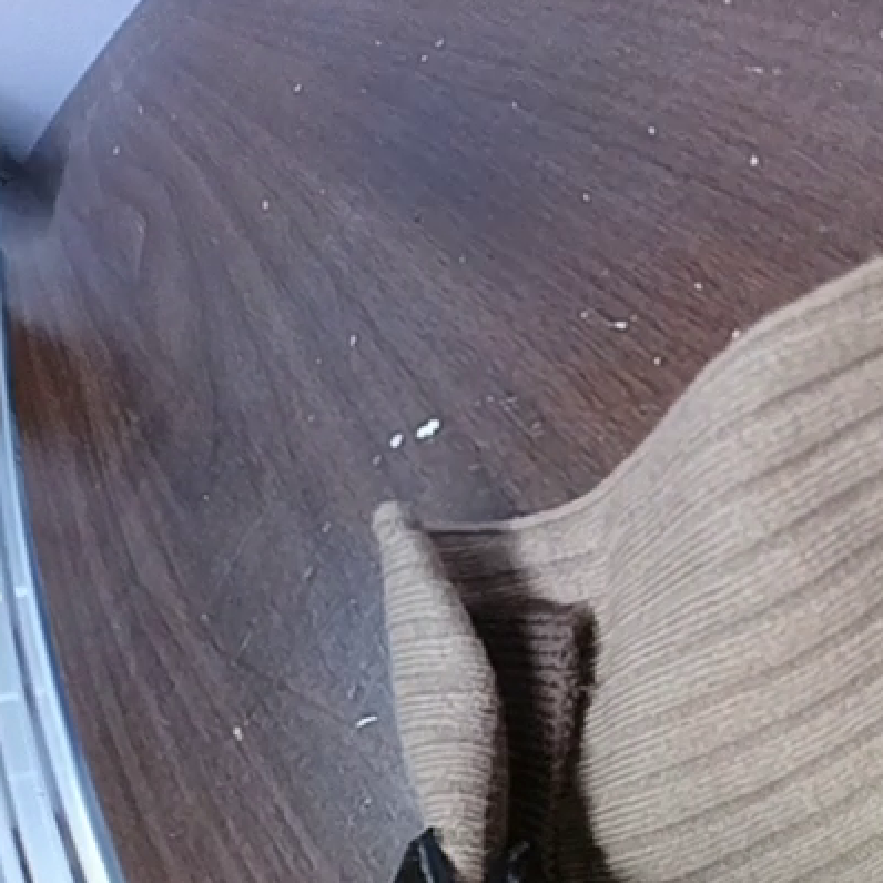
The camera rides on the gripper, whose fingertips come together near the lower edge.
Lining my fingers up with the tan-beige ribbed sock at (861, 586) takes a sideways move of 4.0 cm to the right.
